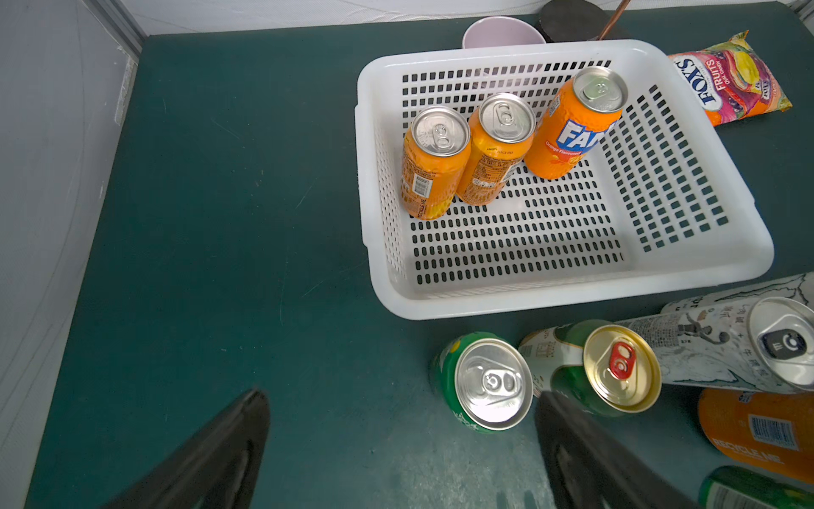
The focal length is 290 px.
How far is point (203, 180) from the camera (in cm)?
37.7
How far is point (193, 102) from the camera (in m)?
0.421
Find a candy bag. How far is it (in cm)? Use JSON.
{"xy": [731, 79], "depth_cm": 39.9}
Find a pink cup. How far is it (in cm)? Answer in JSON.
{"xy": [502, 33], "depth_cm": 40.3}
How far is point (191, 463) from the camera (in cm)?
6.7
